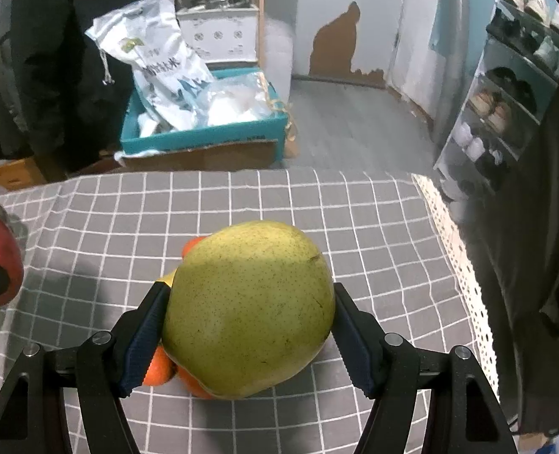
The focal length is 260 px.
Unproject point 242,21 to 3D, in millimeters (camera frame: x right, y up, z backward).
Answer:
(-80, 547, -534)

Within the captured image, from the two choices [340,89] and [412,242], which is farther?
[340,89]

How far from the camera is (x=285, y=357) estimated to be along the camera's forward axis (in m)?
0.08

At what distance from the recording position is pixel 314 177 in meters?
0.36

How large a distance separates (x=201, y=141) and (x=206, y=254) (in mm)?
448

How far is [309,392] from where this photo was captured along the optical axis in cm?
22.1

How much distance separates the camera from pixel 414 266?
302mm

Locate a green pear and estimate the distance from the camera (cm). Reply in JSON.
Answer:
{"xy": [247, 310], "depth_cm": 8.0}

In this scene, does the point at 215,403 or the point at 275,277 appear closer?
the point at 275,277

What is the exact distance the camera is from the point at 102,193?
316 mm

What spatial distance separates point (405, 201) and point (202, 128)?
1.252 feet

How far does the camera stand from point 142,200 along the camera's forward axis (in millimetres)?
323

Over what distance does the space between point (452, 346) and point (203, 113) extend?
1.941 feet

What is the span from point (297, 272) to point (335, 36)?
5.541 feet

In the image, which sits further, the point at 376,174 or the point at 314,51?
the point at 314,51

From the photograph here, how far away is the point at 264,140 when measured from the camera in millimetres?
526

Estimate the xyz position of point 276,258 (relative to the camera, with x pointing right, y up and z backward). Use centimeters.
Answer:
(-0.1, -1.1, -9.0)

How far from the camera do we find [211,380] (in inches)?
3.07
